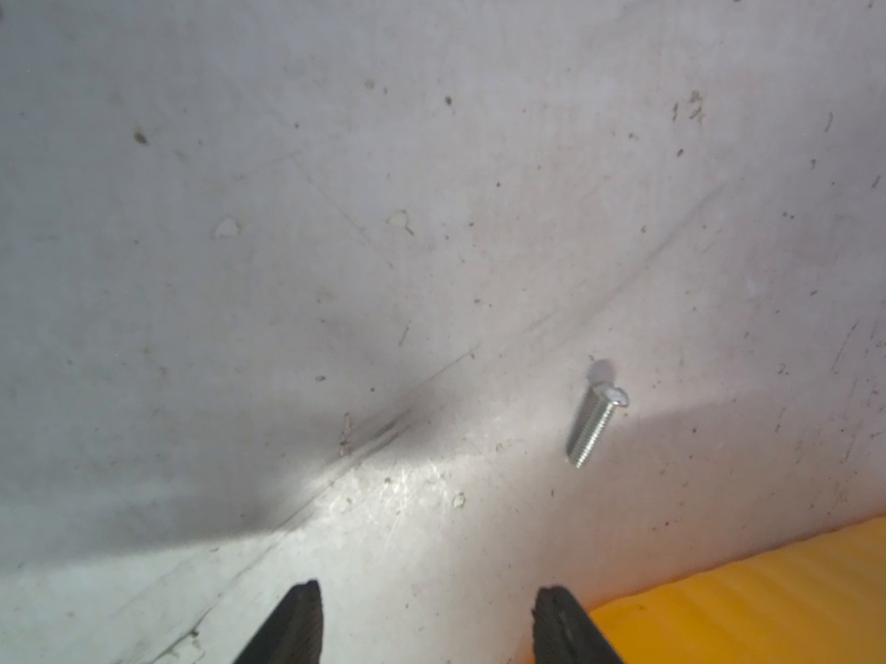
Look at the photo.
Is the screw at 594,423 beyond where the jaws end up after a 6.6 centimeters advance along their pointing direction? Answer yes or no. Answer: no
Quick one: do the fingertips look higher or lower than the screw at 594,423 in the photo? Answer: lower
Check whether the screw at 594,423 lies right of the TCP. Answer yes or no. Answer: yes
